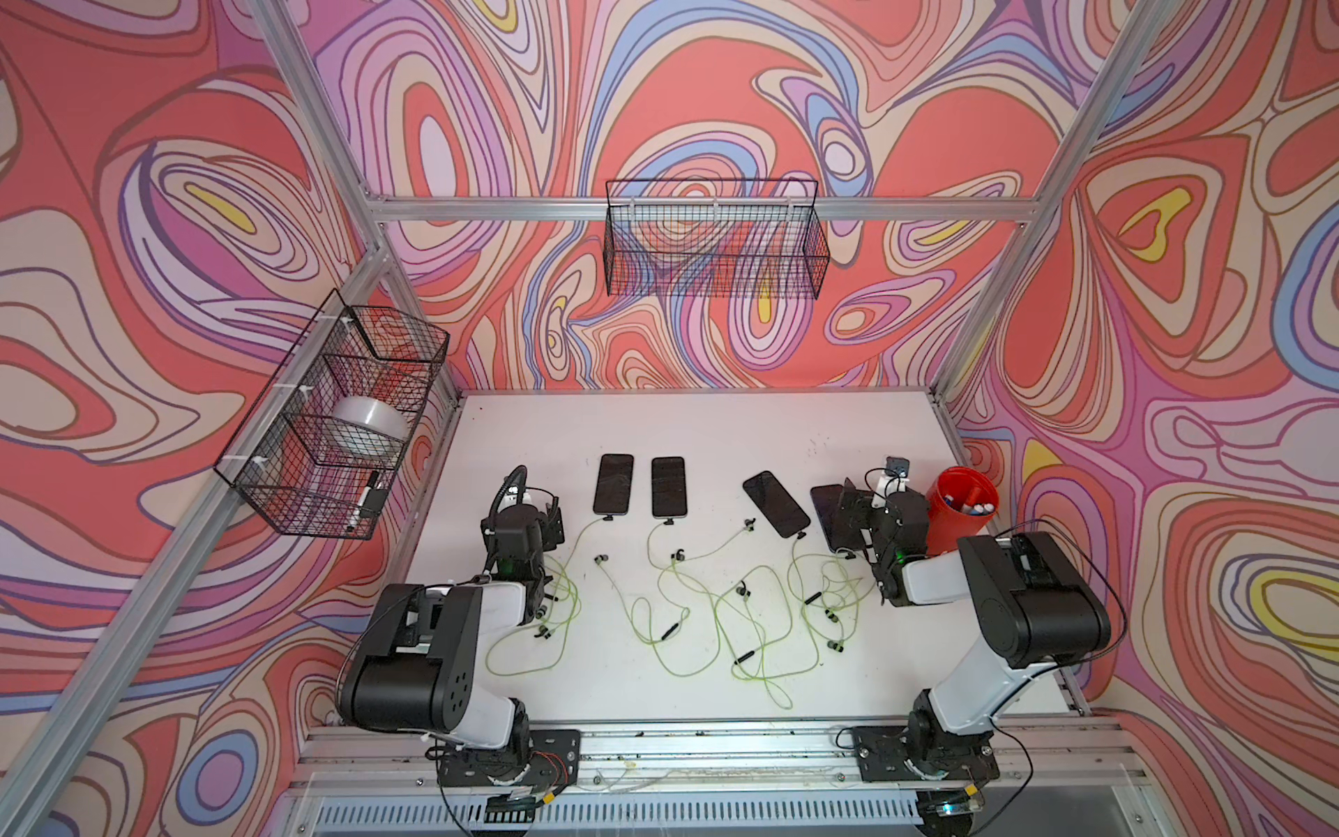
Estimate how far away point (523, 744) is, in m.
0.67
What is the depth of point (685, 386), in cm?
125.9
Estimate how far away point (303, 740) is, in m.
0.76
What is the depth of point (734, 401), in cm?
125.7
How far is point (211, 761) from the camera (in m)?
0.61
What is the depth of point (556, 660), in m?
0.84
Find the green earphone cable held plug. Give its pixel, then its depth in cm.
(839, 646), 84.8 cm
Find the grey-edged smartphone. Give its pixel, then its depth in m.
(667, 473), 1.075 m
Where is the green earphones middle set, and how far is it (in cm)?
(755, 624), 87.8 cm
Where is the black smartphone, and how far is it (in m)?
(785, 516), 1.016 m
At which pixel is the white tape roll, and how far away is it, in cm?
(369, 415), 75.1 cm
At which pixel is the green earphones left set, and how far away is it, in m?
(690, 643), 0.863 m
